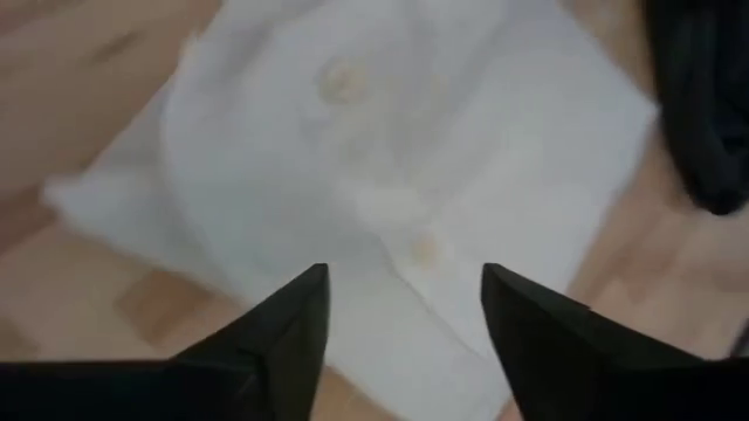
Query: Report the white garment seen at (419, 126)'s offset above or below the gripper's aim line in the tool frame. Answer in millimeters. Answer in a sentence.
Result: For the arm to point straight at the white garment seen at (419, 126), its up/down shift in the gripper's own frame is 25 mm up.
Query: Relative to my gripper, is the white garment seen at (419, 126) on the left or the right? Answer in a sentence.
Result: To line up with the white garment seen at (419, 126), the gripper must shift right.
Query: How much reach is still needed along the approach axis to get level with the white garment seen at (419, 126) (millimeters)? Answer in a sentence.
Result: Moving straight along its axis, the tool tip reaches the level of the white garment seen at (419, 126) after 149 mm.
